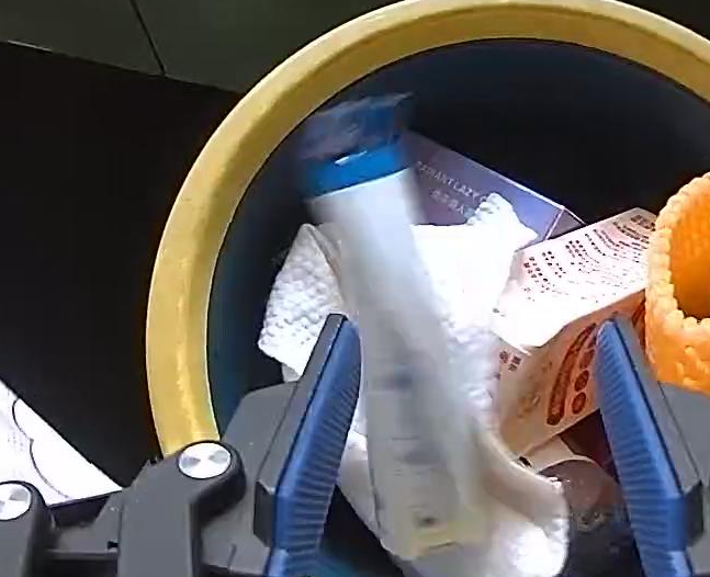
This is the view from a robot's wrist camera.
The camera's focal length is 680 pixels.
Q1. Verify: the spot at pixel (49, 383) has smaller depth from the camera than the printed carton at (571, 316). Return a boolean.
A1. false

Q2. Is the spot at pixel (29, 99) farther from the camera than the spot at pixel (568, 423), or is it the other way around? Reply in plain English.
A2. That would be the spot at pixel (29, 99).

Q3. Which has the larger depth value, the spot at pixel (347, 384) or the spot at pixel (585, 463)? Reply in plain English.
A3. The farther one is the spot at pixel (585, 463).

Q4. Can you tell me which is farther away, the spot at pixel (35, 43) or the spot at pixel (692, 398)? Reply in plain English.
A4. The spot at pixel (35, 43) is the more distant one.

